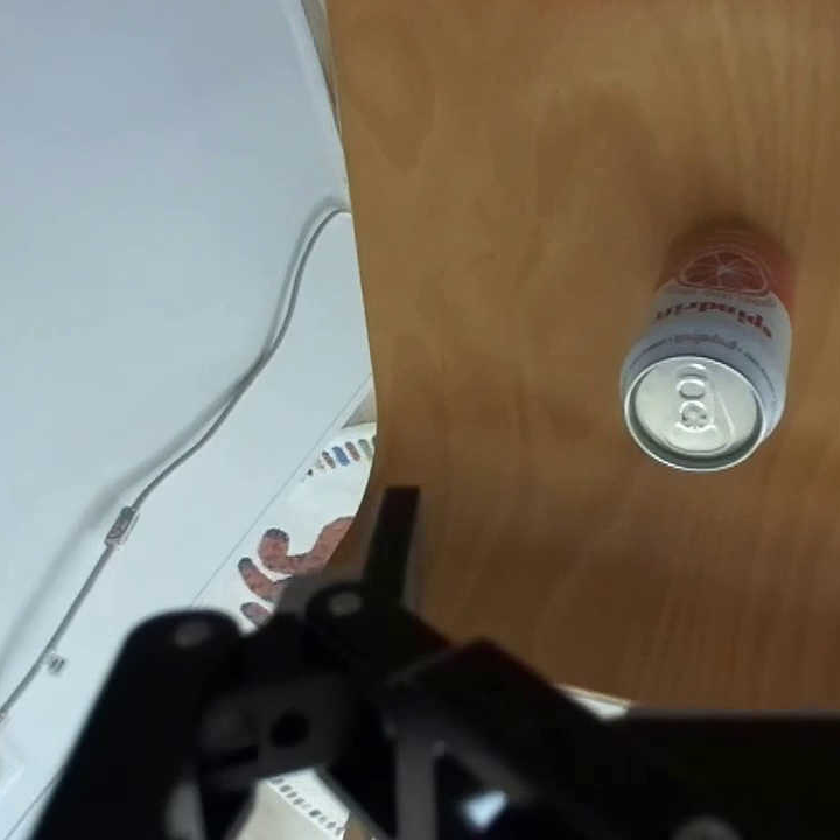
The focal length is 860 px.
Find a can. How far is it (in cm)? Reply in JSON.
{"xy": [707, 357], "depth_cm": 33.0}
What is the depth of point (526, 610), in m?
0.495
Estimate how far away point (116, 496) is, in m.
0.726
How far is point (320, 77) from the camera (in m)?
1.009
